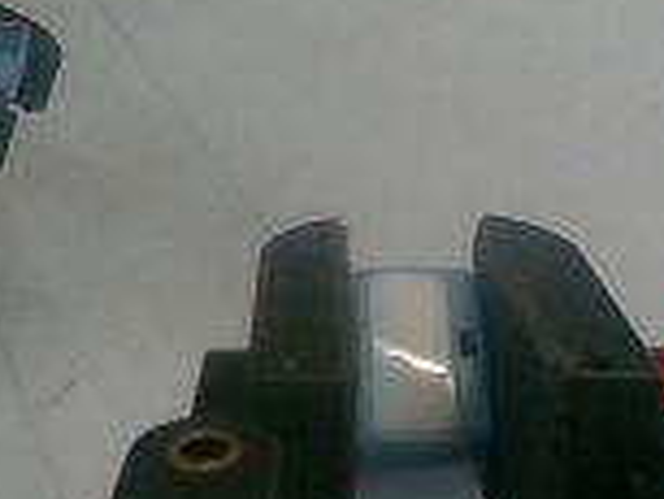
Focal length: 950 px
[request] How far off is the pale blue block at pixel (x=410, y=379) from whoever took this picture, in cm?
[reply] 8.1 centimeters
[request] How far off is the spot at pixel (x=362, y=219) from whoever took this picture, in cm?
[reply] 32.2 centimeters
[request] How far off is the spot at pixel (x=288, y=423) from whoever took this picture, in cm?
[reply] 7.0 centimeters
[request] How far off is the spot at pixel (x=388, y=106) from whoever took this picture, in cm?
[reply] 36.9 centimeters
